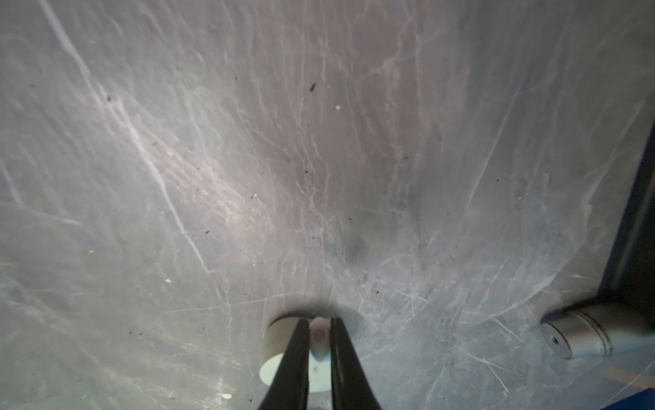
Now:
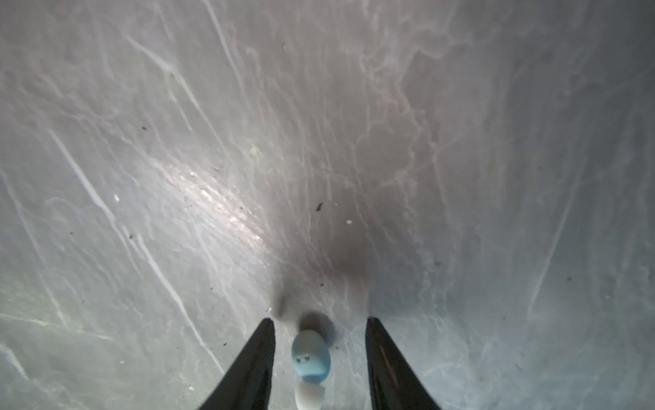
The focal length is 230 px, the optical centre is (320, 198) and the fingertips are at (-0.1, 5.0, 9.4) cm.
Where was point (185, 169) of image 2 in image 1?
[179, 22]
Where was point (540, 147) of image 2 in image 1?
[497, 54]
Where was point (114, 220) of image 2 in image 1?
[89, 75]
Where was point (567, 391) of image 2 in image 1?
[481, 278]
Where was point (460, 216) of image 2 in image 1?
[429, 113]
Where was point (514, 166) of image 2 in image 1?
[475, 71]
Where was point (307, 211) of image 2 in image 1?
[300, 90]
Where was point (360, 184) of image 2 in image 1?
[352, 68]
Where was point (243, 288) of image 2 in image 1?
[230, 170]
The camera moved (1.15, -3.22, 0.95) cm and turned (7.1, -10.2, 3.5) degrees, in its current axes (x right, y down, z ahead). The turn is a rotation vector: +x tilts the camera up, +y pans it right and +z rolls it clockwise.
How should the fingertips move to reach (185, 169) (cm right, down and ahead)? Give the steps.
Match in image 1: (179, 22)
Lens distortion: small, but non-square pixels can throw off triangulation
Depth by eye ≈ 7.9 cm
Right of the camera = (x − centre x) × depth ÷ focal length = (185 − 320) × 7.9 ÷ 230 = -4.6 cm
Down from the camera = (y − centre y) × depth ÷ focal length = (169 − 198) × 7.9 ÷ 230 = -1.0 cm
Offset = (right, down, depth) − fingertips = (-4.6, -1.0, 7.9) − (-0.1, 5.0, 9.4) = (-4.5, -6.0, -1.5) cm
Between the fingers? no
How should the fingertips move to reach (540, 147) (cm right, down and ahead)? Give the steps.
Match in image 1: (497, 54)
Lens distortion: small
With the camera's turn undone = (497, 54) rotated by (-7.1, 10.2, -3.5) degrees = (545, 59)
Disparity in y = 59 − 147 = -88 px
Pixels from centre = 59 − 198 = -139 px
Depth = (focal length × move down − pixels from centre × move ahead) ÷ disparity = (230 × (-3.22) − (-139) × 0.95) ÷ (-88) = (-740.6 − (-132.05)) ÷ (-88) = -608.55 ÷ (-88) = 6.9 cm
Right of the camera ≈ 6.7 cm
Down from the camera ≈ -1.4 cm
Offset = (right, down, depth) − fingertips = (6.7, -1.4, 6.9) − (-0.1, 5.0, 9.4) = (6.8, -6.4, -2.5) cm
Between the fingers? no
